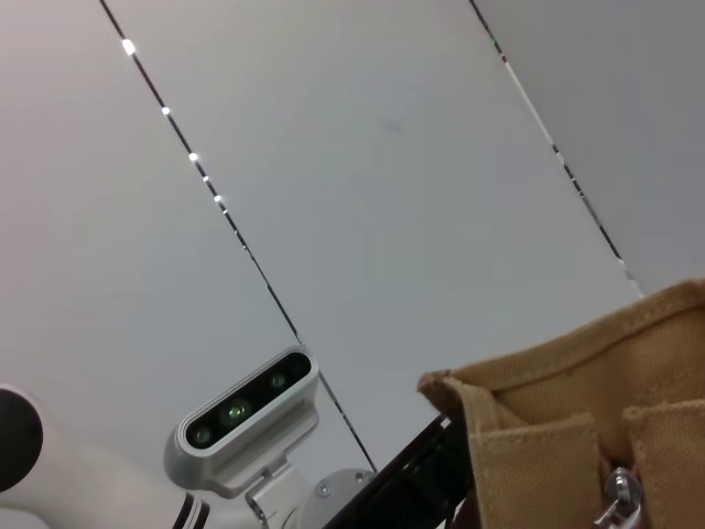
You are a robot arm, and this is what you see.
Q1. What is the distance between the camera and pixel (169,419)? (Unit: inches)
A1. 29.6 in

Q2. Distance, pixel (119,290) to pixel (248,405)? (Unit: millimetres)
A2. 432 mm

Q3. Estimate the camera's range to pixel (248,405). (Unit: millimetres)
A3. 379 mm

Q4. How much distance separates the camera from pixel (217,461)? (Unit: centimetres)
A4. 36.7 cm

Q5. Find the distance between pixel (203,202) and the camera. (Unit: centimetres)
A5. 78.4 cm

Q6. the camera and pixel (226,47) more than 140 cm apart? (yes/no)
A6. no

